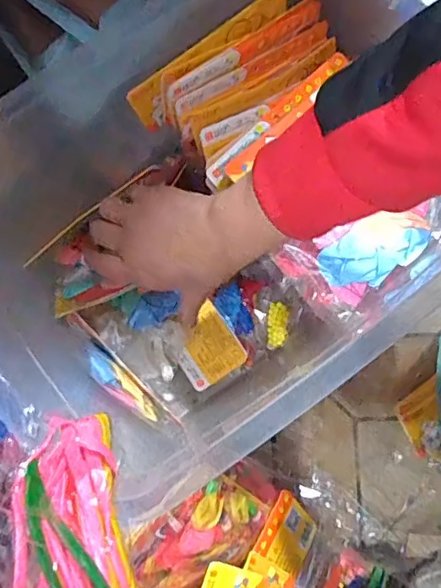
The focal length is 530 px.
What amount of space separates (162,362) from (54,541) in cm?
24.4

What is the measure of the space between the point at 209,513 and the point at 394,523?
0.206 m

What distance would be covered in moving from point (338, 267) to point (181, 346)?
170 mm

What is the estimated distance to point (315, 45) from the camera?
42.2 centimetres

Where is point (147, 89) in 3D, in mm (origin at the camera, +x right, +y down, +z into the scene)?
(-55, -160, 402)

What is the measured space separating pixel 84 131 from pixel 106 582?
0.336 metres

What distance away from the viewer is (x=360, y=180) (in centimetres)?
27.8

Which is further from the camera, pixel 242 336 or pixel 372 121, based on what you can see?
pixel 242 336

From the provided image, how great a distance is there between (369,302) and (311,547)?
23.6 centimetres

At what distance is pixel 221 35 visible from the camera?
0.404 metres

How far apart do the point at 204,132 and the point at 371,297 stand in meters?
0.197

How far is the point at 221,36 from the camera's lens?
40.4cm

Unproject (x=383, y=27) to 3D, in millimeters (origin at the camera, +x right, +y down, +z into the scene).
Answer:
(125, -205, 388)

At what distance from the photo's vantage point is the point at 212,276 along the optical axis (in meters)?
0.392

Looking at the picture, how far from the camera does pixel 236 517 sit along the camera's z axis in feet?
1.442

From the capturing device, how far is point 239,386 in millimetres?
514

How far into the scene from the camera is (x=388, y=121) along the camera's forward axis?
245 mm

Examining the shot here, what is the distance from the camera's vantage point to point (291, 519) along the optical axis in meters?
0.475

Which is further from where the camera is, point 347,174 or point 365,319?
point 365,319

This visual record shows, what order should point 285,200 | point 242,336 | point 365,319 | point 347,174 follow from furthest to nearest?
point 242,336 > point 365,319 > point 285,200 > point 347,174

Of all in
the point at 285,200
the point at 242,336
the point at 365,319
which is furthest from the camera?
the point at 242,336

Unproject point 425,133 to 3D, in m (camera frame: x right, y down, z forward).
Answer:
(0.096, -0.076, 0.238)

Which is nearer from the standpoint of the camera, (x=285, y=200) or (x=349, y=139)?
(x=349, y=139)
